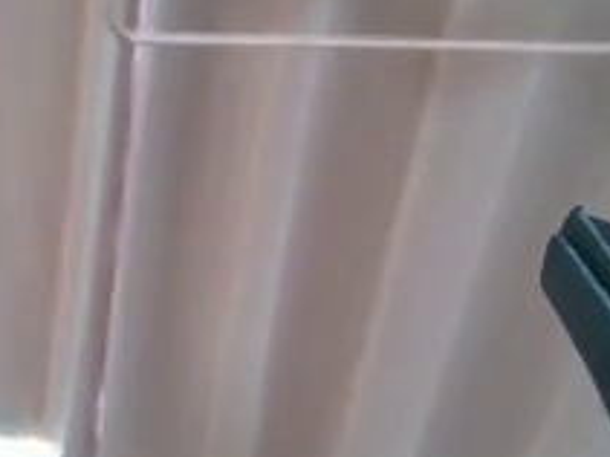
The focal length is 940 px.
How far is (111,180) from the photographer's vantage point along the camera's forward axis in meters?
0.921

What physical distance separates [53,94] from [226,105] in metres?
0.188

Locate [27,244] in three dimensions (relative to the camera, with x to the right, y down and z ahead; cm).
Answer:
(-30.4, 1.7, 100.4)

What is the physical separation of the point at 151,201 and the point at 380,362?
0.268m

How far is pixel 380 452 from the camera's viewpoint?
0.953 meters

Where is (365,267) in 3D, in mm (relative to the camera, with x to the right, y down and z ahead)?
(52, 36, 874)

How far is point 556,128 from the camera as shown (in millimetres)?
758

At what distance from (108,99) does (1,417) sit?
18.66 inches

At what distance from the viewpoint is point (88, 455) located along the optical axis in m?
1.130

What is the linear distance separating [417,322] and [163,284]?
0.853 feet

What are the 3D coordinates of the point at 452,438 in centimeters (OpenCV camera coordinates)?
(13.5, 19.7, 90.6)

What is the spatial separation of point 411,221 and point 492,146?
98 mm

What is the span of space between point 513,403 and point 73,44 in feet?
1.712

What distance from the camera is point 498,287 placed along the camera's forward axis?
0.829 meters

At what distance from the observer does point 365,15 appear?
76.1 centimetres

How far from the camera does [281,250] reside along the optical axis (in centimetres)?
86.4

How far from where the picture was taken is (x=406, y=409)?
0.920m

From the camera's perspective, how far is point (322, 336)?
90.9 cm
